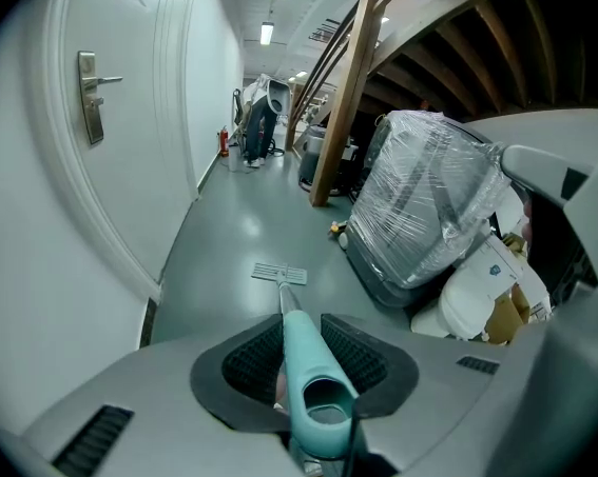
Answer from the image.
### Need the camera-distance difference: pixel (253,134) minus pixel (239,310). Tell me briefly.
Roughly 1.13 metres farther from the camera.

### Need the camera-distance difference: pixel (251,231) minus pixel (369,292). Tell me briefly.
Roughly 0.26 metres farther from the camera.

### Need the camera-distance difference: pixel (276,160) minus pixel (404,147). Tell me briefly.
Roughly 2.17 metres farther from the camera.

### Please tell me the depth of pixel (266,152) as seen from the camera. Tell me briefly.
It's 2.58 metres away.

